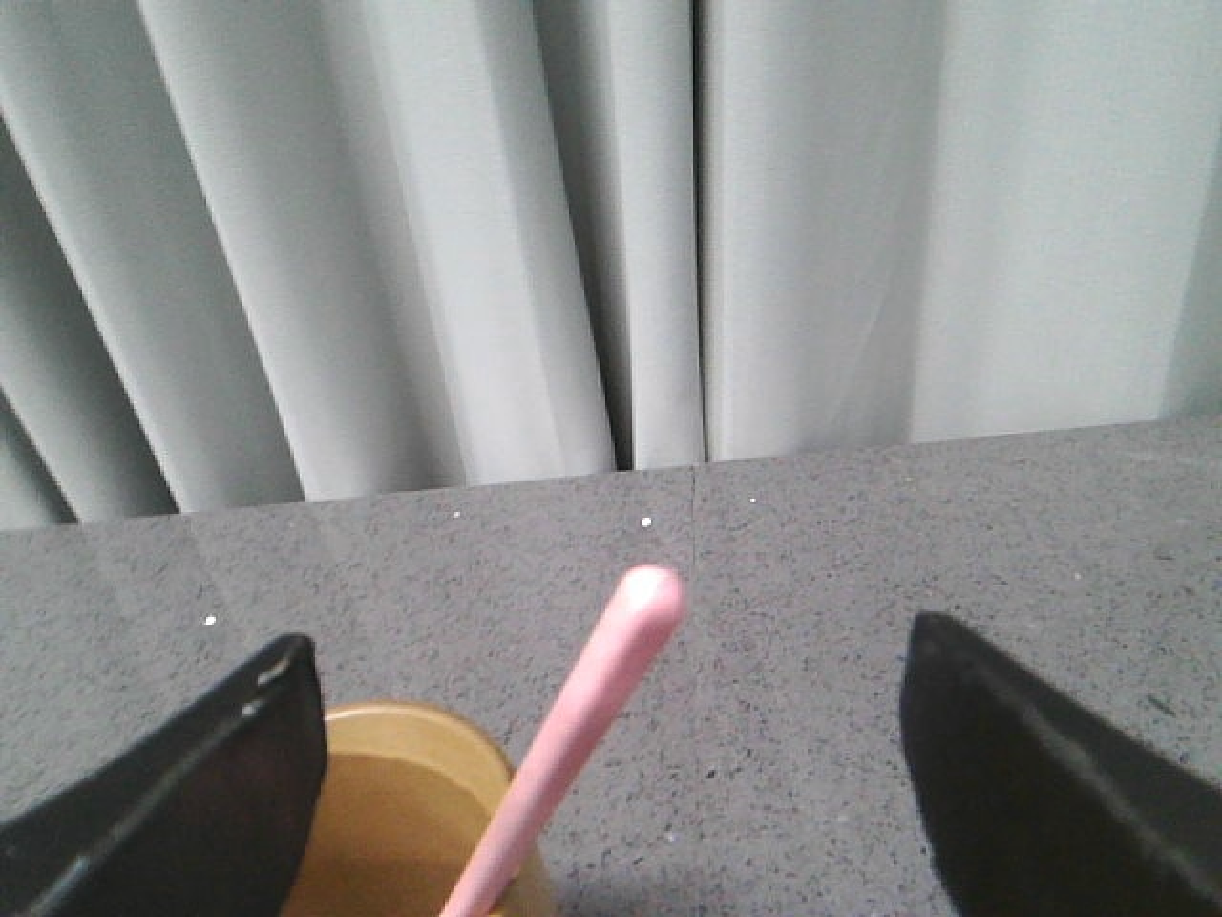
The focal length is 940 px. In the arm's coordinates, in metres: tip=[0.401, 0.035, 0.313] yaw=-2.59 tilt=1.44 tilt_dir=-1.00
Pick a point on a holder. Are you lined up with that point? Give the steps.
Holder: pixel (403, 812)
Spot straight below the gripper: (628, 694)
Gap right in the image ~ -0.071 m
Gap up in the image ~ 0.070 m (as if seen from straight overhead; perspective puts the point's pixel below the landing spot)
Image right, in the arm's axes = (cos(yaw), sin(yaw)) = (cos(-2.59), sin(-2.59)) = (-0.852, -0.524)
Image up, in the arm's axes = (-sin(yaw), cos(yaw)) = (0.524, -0.852)
Move = gap right * image right + gap up * image up = -0.071 * (-0.852, -0.524) + 0.070 * (0.524, -0.852) = (0.097, -0.022) m
Target = tip + move = (0.401, 0.035) + (0.097, -0.022) = (0.498, 0.013) m
Length of the move = sqrt(0.097**2 + (-0.022)**2) = 0.099 m
Lined up (within 0.02 m)? 0.099 >= 0.02, so no
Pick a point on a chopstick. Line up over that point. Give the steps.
Chopstick: pixel (575, 734)
Spot straight below the gripper: (628, 694)
Gap right in the image ~ -0.010 m
Gap up in the image ~ 0.012 m (as if seen from straight overhead; perspective puts the point's pixel below the landing spot)
Image right, in the arm's axes = (cos(yaw), sin(yaw)) = (cos(-2.59), sin(-2.59)) = (-0.852, -0.524)
Image up, in the arm's axes = (-sin(yaw), cos(yaw)) = (0.524, -0.852)
Move = gap right * image right + gap up * image up = -0.010 * (-0.852, -0.524) + 0.012 * (0.524, -0.852) = (0.015, -0.005) m
Target = tip + move = (0.401, 0.035) + (0.015, -0.005) = (0.416, 0.030) m
Length of the move = sqrt(0.015**2 + (-0.005)**2) = 0.016 m
Already lined up (within 0.02 m)? 0.016 < 0.02, so yes
